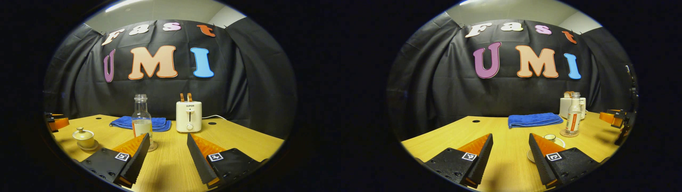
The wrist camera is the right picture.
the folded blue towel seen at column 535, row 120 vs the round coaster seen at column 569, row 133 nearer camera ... the round coaster
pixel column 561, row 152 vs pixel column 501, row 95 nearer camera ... pixel column 561, row 152
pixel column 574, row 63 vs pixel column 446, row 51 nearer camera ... pixel column 446, row 51
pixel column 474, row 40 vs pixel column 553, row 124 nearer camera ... pixel column 553, row 124
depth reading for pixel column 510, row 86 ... 63cm
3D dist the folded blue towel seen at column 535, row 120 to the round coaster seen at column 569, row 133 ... 25cm
